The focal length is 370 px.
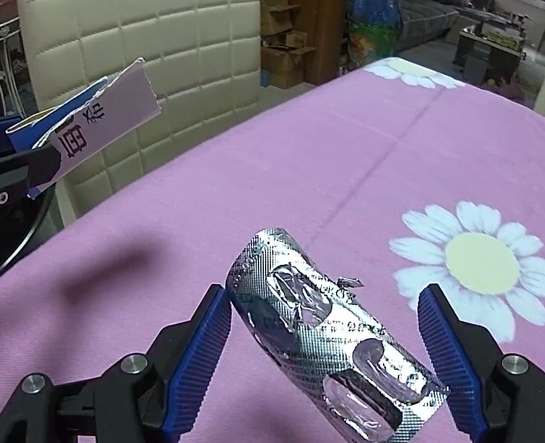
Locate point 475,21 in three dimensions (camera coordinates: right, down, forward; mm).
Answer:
(2403, -2450, 3495)

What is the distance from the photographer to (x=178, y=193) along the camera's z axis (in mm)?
280

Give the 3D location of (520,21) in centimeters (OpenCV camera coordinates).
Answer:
(337.4, -280.7, 369.8)

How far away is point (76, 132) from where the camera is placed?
0.15m

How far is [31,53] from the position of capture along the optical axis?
0.34 meters

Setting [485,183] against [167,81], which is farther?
[167,81]

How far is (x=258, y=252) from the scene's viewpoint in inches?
4.47

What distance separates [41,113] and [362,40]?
257.1 cm

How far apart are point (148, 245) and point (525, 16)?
5.68 m

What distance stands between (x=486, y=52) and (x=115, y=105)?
3283 millimetres

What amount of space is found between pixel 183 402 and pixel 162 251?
16.8cm

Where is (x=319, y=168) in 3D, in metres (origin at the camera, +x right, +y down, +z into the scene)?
(0.039, -0.045, 0.307)

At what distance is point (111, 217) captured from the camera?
25.9 centimetres

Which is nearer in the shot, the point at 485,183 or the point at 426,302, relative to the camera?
the point at 426,302

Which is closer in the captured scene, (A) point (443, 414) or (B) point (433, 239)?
(A) point (443, 414)

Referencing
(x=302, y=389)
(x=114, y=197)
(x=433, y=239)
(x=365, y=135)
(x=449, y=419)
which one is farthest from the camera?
(x=365, y=135)

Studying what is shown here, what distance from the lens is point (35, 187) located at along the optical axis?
0.476ft

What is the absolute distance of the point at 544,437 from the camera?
0.05m

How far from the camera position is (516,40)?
93.85 inches

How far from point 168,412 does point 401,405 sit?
0.05 m

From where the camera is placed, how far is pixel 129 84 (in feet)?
0.51

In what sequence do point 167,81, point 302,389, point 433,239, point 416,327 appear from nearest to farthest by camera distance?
point 302,389 < point 416,327 < point 433,239 < point 167,81

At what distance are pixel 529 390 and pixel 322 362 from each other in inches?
2.05
